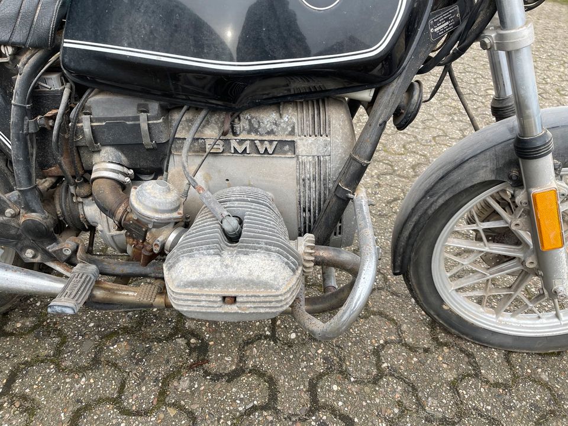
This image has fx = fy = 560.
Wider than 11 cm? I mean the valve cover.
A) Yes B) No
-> A
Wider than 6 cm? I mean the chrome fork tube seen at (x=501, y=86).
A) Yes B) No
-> B
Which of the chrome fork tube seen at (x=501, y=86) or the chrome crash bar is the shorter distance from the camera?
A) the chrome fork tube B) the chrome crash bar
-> B
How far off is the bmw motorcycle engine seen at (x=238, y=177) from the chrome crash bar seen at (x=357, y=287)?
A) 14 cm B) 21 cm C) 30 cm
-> C
